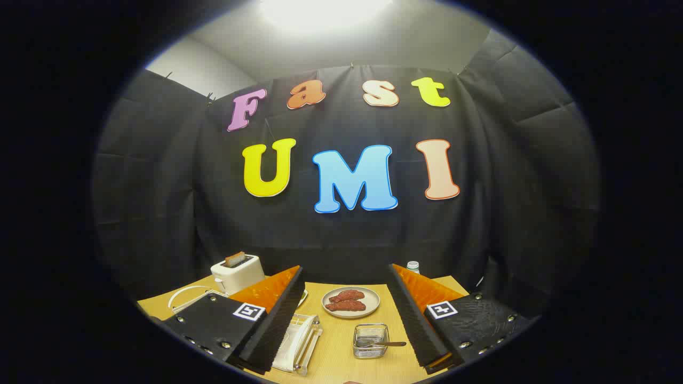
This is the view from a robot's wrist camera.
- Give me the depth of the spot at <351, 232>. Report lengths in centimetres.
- Roughly 69.8 centimetres.
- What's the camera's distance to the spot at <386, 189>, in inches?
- Roughly 26.9 inches.
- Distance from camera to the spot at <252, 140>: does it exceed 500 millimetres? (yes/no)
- yes
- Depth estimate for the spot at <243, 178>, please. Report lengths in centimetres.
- Somewhere near 76.7 centimetres.
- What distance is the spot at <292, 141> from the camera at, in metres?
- Roughly 0.739 metres.
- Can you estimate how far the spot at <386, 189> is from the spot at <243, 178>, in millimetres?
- Around 687 millimetres.
